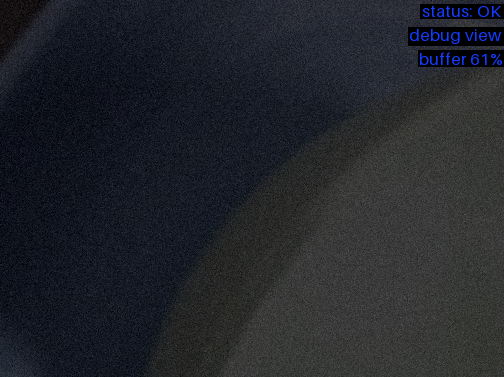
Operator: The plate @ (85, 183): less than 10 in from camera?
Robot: yes
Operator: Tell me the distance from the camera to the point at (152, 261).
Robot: Roughly 6.0 in.
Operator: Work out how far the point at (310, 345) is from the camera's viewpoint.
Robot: Roughly 6.2 in from the viewpoint.
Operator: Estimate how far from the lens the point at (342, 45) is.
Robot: The point at (342, 45) sits about 6.3 in away.
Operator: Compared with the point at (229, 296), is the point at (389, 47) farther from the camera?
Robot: yes
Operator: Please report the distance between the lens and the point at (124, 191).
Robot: 5.8 in from the camera.
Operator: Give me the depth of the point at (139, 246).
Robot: Its depth is about 5.9 in.
